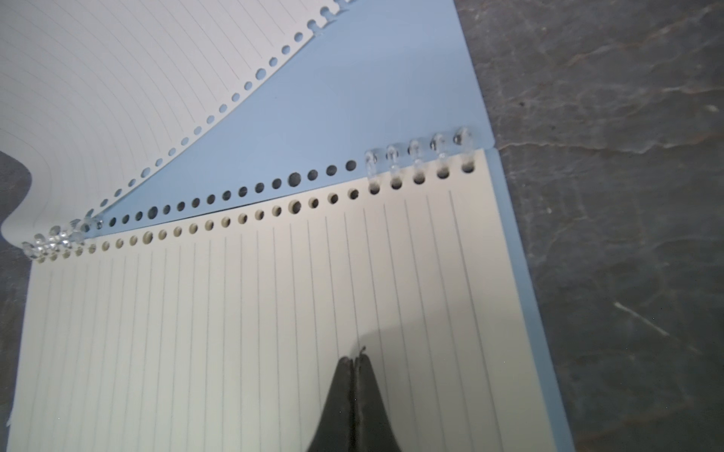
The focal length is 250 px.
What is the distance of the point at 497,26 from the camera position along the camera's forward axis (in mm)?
112

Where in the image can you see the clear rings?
[419,156]

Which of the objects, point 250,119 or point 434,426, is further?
point 250,119

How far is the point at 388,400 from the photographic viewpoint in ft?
0.300

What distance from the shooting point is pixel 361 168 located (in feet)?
0.364

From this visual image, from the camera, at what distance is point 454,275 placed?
94 millimetres

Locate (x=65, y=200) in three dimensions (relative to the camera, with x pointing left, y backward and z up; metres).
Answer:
(0.173, -0.151, 0.013)

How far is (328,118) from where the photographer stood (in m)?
0.120

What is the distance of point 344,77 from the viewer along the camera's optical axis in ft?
0.403

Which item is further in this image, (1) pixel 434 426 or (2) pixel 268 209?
(2) pixel 268 209

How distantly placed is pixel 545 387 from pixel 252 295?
112 mm

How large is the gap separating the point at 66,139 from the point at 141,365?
0.145 meters

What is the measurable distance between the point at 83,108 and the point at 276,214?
15.6 centimetres

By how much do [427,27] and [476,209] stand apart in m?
0.084

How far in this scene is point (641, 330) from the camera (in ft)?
0.261

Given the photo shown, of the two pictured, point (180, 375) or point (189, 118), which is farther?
point (189, 118)

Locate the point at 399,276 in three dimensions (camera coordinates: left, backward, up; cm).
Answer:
(-1.8, -9.9, -1.9)

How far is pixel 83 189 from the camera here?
14.9cm
